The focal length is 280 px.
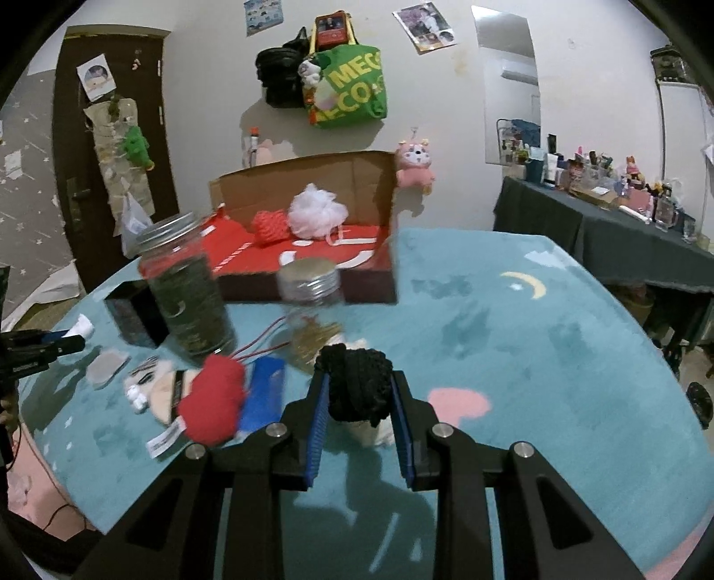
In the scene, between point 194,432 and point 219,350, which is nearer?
point 194,432

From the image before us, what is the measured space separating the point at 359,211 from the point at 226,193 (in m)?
0.282

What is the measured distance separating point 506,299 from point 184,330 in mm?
313

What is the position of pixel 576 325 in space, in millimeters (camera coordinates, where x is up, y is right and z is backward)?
(-16, 225, -214)

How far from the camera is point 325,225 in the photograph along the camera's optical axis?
43.0 centimetres

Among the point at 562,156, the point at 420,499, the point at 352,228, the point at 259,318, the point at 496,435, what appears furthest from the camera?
the point at 562,156

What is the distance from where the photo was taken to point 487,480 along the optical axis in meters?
0.060

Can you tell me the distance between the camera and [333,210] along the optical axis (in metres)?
0.435

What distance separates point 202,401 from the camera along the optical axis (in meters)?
0.145

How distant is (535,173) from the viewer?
86.3 cm

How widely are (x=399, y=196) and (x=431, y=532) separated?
4.220 ft

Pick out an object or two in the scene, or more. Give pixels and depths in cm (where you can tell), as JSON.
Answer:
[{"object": "cream scrunchie", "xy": [373, 435], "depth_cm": 15.0}, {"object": "black knitted scrunchie", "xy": [355, 383], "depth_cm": 10.6}, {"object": "blue tube", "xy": [263, 392], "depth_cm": 16.9}, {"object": "small glass jar", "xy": [313, 312]}, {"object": "red plush heart", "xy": [213, 397], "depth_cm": 15.1}]

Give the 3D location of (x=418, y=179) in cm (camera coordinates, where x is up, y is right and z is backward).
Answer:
(56.1, 26.2, -106.2)

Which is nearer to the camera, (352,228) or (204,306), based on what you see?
(204,306)

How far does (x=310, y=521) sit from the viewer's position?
109 mm

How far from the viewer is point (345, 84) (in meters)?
0.807

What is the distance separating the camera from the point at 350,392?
10.3 cm

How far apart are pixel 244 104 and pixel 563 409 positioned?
1585mm
